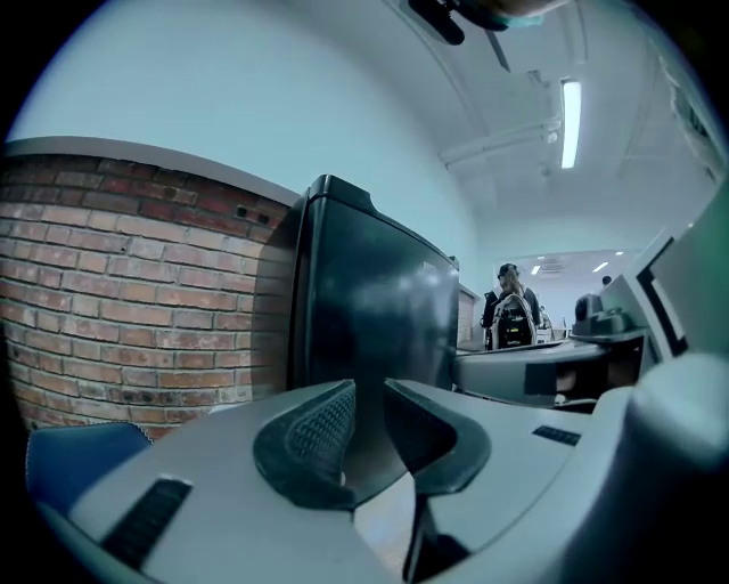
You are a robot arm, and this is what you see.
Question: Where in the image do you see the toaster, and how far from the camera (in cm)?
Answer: This photo doesn't show any toaster.

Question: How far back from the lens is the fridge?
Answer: 19.4 centimeters or so.

